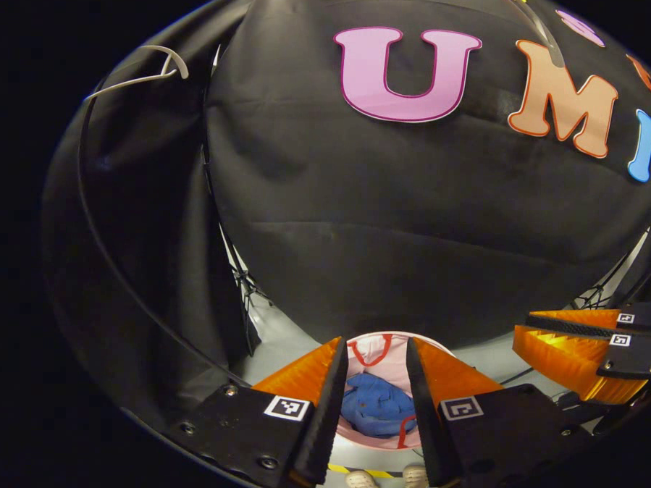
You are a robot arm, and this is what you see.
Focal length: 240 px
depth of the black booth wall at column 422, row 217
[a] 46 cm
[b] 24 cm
a
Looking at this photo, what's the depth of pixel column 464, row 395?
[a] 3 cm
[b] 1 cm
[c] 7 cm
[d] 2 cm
c
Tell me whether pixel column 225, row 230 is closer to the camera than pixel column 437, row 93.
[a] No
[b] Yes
a
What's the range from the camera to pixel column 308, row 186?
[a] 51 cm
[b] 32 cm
a
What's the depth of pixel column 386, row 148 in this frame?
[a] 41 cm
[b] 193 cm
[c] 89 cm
a
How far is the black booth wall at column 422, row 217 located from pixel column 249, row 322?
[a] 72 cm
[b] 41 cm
a
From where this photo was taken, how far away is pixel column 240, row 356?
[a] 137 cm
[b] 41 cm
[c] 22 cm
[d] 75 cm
d
